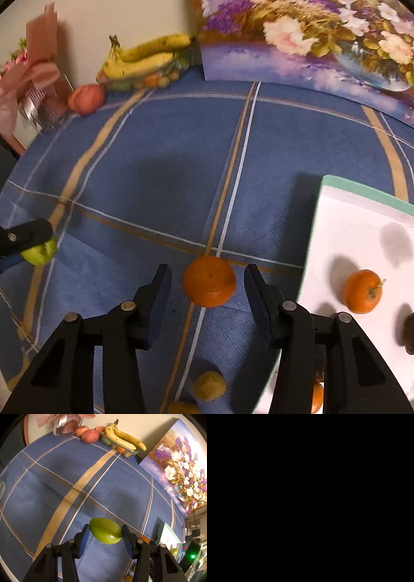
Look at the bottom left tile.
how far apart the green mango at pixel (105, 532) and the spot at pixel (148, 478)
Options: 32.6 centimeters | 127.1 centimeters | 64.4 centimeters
32.6 centimeters
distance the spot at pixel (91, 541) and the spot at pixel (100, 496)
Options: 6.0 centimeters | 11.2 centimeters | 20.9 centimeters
11.2 centimeters
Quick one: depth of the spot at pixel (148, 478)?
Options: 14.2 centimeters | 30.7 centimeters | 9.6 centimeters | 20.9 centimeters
30.7 centimeters
